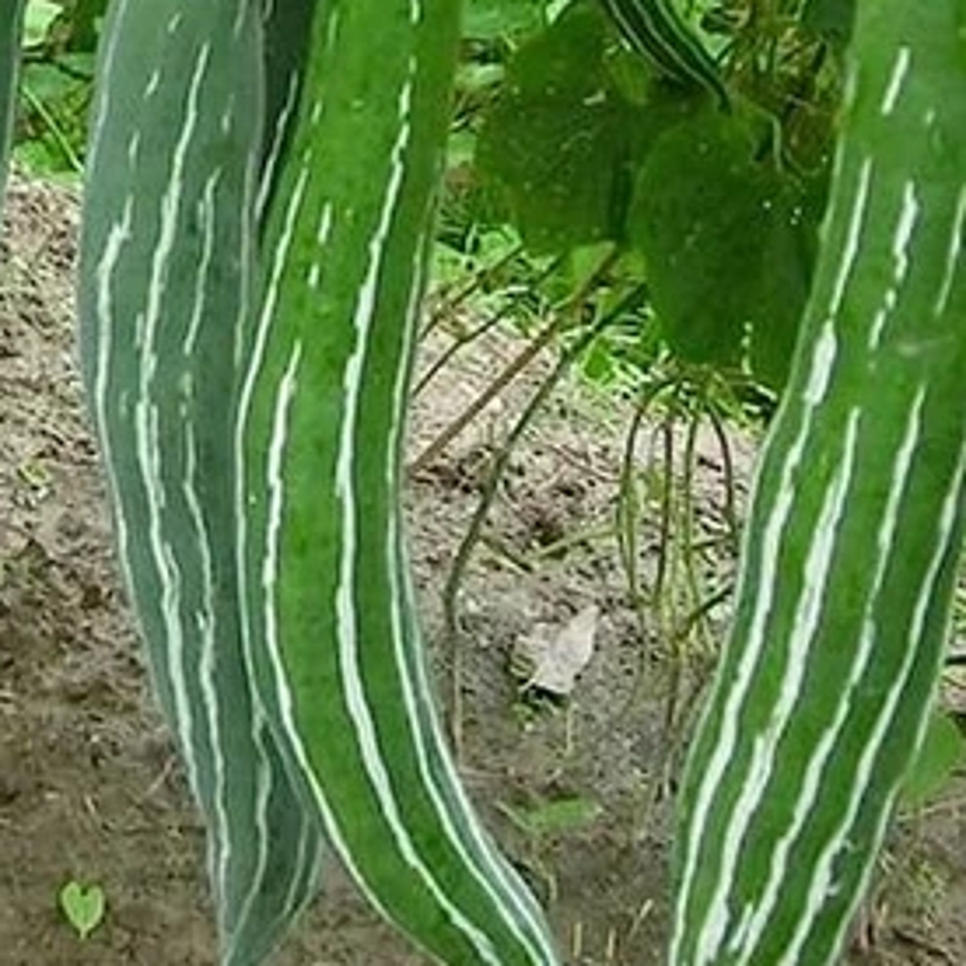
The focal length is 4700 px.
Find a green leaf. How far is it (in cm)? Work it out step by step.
Pixel: (719, 243)
Edge pixels: (698, 110), (743, 369)
Size in pixels = √((743 - 698)² + (369 - 110)²) = 263 px
True size ≈ 13.0 cm
Depth = focal length · true size / size in pixels = 4700 · 13.0 / 263 = 232.3 cm
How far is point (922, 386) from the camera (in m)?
1.463
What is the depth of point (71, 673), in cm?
282.6
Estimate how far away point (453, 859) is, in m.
1.603
